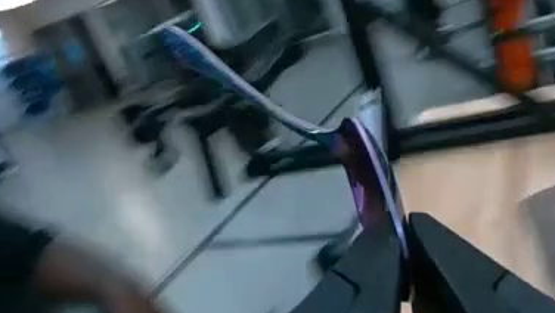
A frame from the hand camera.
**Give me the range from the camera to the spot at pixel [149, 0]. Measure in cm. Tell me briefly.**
From the lens, the spot at pixel [149, 0] is about 496.6 centimetres away.

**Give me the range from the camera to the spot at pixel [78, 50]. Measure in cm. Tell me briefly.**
From the lens, the spot at pixel [78, 50] is about 513.3 centimetres away.

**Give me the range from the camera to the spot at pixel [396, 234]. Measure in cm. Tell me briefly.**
From the lens, the spot at pixel [396, 234] is about 9.0 centimetres away.

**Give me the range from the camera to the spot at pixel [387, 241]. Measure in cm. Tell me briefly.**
From the lens, the spot at pixel [387, 241] is about 8.6 centimetres away.

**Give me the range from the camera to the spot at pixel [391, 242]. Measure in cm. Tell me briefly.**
From the lens, the spot at pixel [391, 242] is about 8.5 centimetres away.

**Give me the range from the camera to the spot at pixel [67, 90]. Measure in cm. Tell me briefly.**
From the lens, the spot at pixel [67, 90] is about 526.2 centimetres away.

